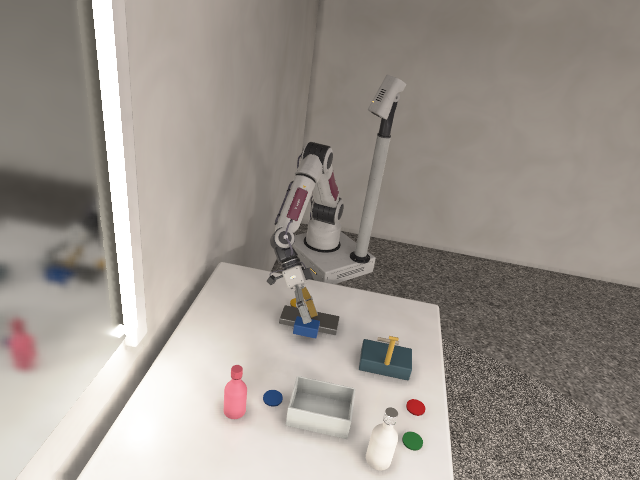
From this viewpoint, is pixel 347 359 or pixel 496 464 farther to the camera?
pixel 496 464

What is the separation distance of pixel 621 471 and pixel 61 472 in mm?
2500

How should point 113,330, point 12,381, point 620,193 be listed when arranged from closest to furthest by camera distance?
point 12,381 → point 113,330 → point 620,193

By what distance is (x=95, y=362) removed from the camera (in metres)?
1.134

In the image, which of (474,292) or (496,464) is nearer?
(496,464)

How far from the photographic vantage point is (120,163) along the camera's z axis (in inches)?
40.34

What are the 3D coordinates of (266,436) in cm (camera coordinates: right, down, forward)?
(-14.0, 51.5, 127.0)

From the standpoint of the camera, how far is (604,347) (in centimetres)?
321.0

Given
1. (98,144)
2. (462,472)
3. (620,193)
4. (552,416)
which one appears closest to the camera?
(98,144)

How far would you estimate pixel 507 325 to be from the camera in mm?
3284

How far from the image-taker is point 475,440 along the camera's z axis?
2.426 m

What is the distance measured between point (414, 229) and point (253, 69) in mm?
2317

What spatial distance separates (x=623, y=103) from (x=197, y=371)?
3344 millimetres

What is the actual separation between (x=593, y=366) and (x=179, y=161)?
2.842 metres

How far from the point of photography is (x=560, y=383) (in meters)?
2.860

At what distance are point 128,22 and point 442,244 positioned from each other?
11.016ft

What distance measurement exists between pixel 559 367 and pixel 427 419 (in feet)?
6.546

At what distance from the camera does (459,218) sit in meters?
3.901

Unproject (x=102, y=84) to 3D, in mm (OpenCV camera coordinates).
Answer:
(-416, -297, 925)

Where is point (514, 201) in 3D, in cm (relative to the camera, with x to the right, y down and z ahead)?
(151.0, -29.9, 376.0)

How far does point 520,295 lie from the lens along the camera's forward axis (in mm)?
3625

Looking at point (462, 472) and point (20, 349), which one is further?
point (462, 472)

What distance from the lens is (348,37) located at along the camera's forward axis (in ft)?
11.112
